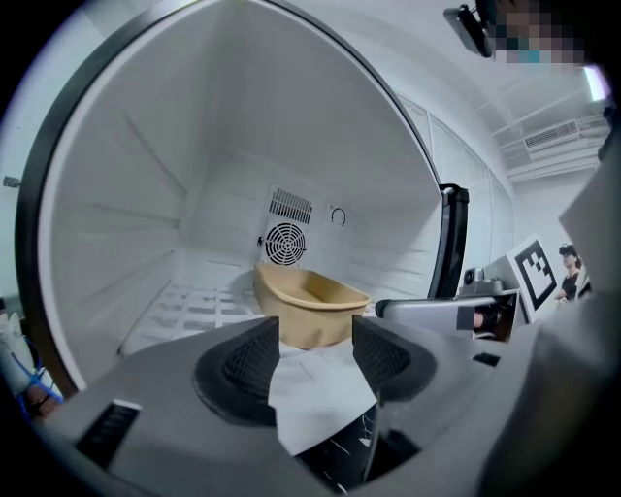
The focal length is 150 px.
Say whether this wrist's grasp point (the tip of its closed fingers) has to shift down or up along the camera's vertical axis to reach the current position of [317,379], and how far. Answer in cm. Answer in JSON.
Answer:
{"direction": "down", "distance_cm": 21.3}

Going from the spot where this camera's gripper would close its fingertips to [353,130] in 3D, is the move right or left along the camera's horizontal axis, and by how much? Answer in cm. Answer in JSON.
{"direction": "right", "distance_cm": 3.7}

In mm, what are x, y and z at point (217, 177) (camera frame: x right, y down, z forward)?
(-153, -111, 196)

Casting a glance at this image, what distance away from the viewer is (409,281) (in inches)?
9.50

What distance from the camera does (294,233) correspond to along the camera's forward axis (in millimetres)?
281

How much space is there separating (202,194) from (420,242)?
382 mm

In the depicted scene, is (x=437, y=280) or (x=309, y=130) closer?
(x=309, y=130)

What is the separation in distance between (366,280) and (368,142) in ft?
0.883

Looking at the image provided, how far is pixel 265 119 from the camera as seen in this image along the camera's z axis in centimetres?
13.4

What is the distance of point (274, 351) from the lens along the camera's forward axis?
82 mm

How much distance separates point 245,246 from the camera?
23.8 centimetres

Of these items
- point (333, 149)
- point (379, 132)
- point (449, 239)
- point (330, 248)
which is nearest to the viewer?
point (379, 132)

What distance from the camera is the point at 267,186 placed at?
9.68 inches

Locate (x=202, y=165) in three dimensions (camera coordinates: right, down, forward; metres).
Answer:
(-0.157, -0.114, 0.161)

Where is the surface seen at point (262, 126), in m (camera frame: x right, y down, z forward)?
(-0.063, -0.148, 0.145)

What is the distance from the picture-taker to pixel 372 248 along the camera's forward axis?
0.320 meters

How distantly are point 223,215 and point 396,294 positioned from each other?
342 millimetres

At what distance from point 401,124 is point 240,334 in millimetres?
214

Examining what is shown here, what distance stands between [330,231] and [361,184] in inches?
5.10

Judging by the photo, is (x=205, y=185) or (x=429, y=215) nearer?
(x=205, y=185)

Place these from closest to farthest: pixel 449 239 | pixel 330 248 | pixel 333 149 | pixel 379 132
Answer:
pixel 379 132 < pixel 333 149 < pixel 449 239 < pixel 330 248

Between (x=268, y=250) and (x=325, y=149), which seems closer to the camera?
(x=325, y=149)

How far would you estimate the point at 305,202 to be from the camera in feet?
0.966

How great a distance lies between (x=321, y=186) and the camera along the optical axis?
299 millimetres

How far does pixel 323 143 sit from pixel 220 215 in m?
0.186

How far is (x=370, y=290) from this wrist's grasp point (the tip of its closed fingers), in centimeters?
23.2

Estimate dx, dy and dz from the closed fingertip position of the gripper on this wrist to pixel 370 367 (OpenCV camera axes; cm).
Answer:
(2.4, 1.5, -4.5)
